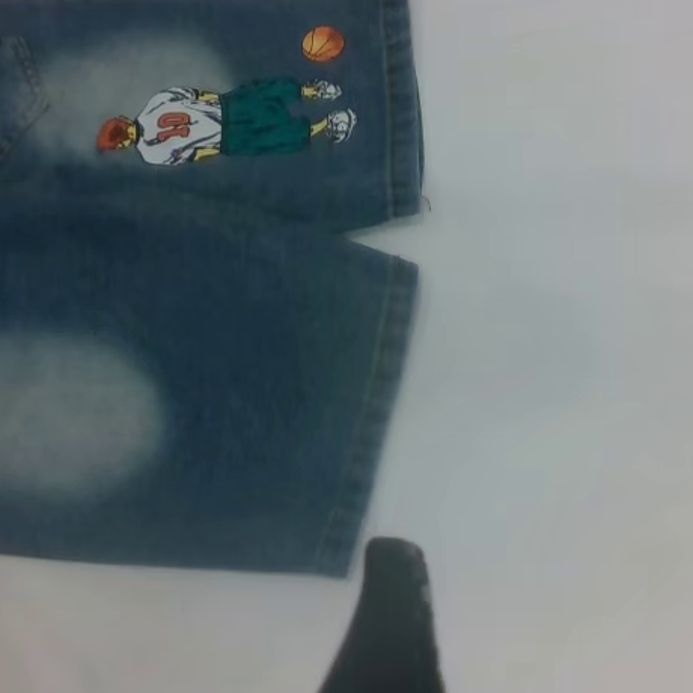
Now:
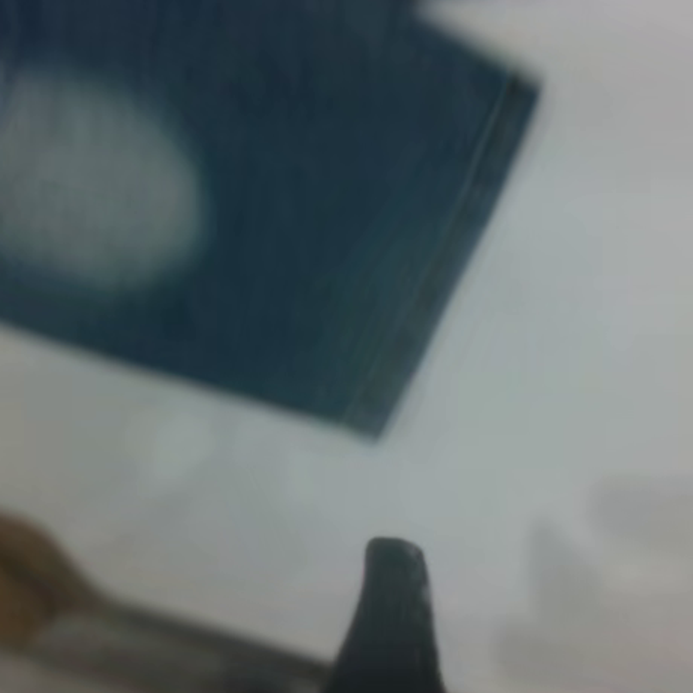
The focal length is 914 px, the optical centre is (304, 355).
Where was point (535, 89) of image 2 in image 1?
[403, 311]
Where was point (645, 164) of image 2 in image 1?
[497, 359]
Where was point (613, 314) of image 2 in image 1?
[493, 477]
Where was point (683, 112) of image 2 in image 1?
[518, 318]
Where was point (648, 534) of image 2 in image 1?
[554, 664]
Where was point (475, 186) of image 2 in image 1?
[367, 387]
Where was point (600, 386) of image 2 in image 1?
[492, 538]
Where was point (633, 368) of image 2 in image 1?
[516, 520]
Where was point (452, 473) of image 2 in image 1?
hidden
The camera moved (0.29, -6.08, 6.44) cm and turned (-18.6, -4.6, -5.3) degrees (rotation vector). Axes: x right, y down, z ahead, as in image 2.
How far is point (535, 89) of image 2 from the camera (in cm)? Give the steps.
Same point in image 1: (403, 311)
Lens distortion: small
With the camera's turn undone = (403, 311) rotated by (18.6, 4.6, 5.3) degrees = (507, 9)
Disparity in y = 9 - 89 = -80 px
Pixels from centre = 9 - 355 = -346 px
Depth = (focal length * move down - pixels from centre * move ahead) / disparity = (914 * (-6.08) - (-346) * 6.44) / (-80) = (-5557.12 - (-2228.24)) / (-80) = -3328.88 / (-80) = 41.6 cm
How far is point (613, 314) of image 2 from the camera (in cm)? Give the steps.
Same point in image 1: (493, 477)
Lens distortion: small
With the camera's turn undone = (493, 477) rotated by (18.6, 4.6, 5.3) degrees = (575, 198)
Disparity in y = 198 - 314 = -116 px
Pixels from centre = 198 - 355 = -157 px
Depth = (focal length * move down - pixels from centre * move ahead) / disparity = (914 * (-6.08) - (-157) * 6.44) / (-116) = (-5557.12 - (-1011.08)) / (-116) = -4546.04 / (-116) = 39.2 cm
